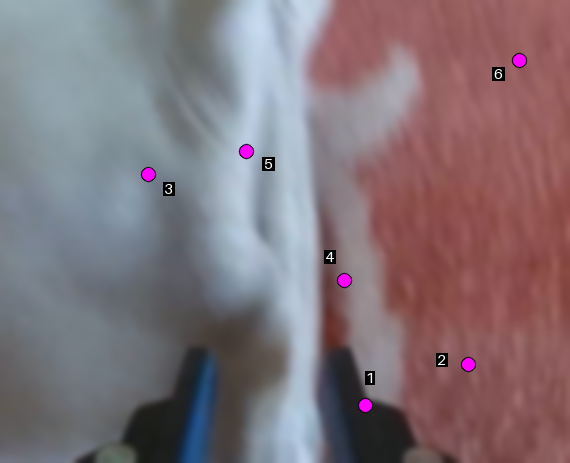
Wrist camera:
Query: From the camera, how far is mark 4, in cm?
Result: Around 18.1 centimeters
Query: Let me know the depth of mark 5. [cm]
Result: Around 18.1 centimeters
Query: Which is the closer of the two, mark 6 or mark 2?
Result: Mark 2
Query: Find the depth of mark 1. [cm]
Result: Around 9.5 centimeters
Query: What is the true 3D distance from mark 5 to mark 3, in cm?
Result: Around 3.8 centimeters
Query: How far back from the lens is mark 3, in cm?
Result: Around 18.8 centimeters
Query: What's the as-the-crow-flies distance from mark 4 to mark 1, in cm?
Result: Around 8.7 centimeters
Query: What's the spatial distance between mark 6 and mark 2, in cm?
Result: Around 12.6 centimeters
